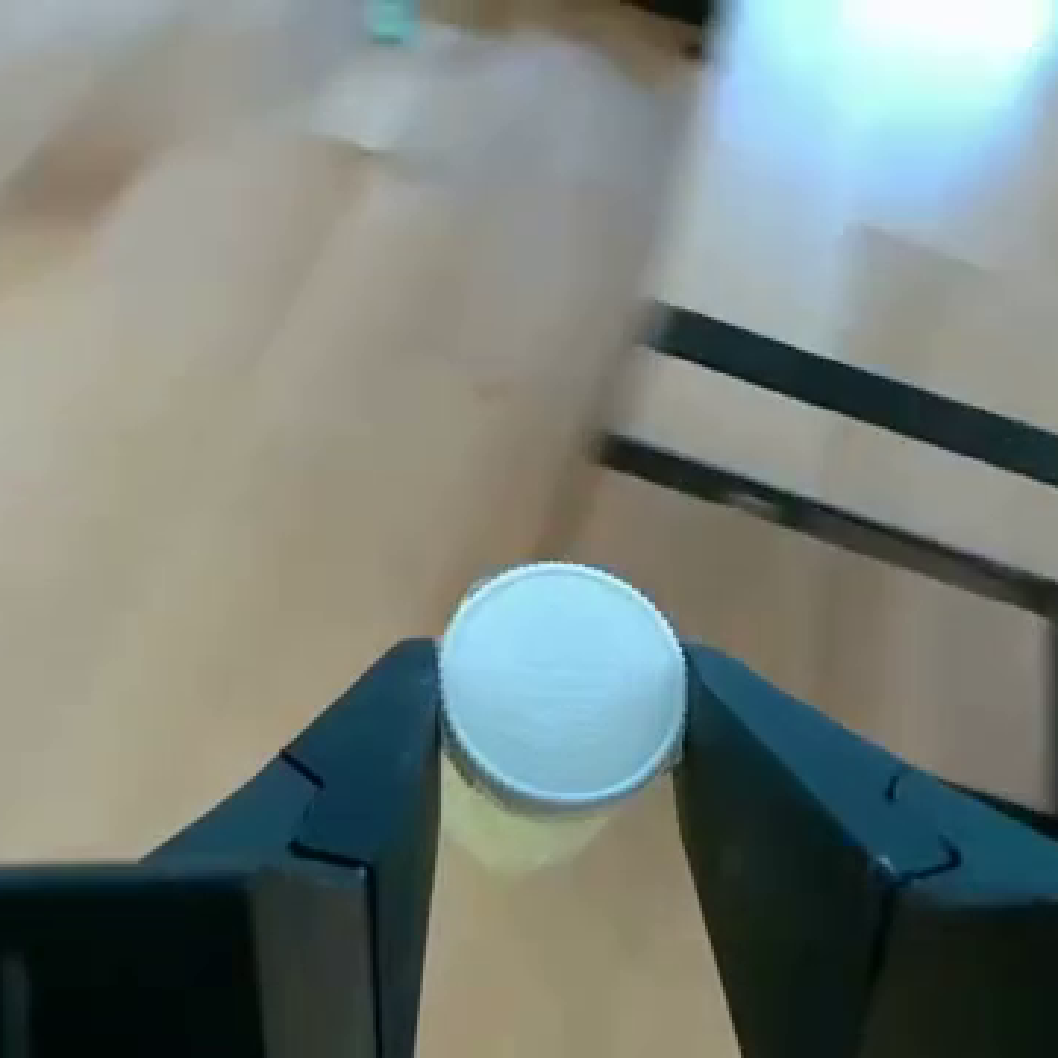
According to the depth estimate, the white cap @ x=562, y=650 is 100 millimetres from the camera.
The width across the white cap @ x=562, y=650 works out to 25 millimetres.
